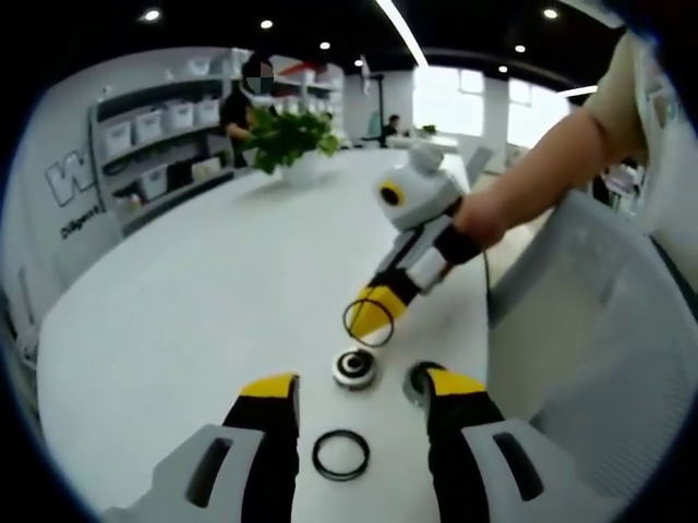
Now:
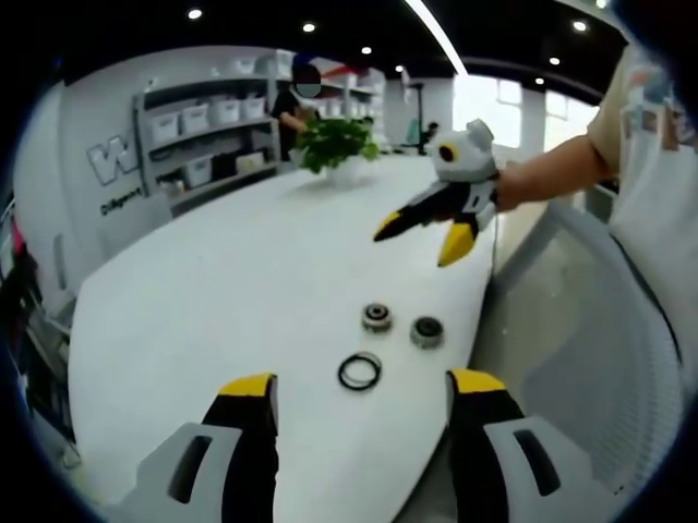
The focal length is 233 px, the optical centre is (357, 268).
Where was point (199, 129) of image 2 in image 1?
[152, 137]
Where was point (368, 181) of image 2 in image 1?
[328, 178]
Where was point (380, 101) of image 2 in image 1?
[338, 97]
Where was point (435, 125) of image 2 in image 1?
[396, 118]
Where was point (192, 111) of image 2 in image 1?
[145, 118]
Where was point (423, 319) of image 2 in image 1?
[419, 369]
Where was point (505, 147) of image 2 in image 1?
[467, 136]
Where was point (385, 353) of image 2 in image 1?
[371, 421]
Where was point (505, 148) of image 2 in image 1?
[467, 137]
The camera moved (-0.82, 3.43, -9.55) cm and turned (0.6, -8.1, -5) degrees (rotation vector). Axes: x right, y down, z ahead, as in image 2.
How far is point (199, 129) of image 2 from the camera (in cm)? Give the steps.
Same point in image 1: (152, 137)
Lens distortion: too large to triangulate
Depth ≈ 139.6 cm
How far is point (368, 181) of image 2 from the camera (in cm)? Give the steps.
Same point in image 1: (328, 178)
Lens distortion: small
Without the rotation = (328, 178) rotated by (-0.6, 8.1, 5) degrees = (369, 181)
Disparity in x = 369 − 368 = 1 px, too small to triangulate
Depth ≈ 95.3 cm
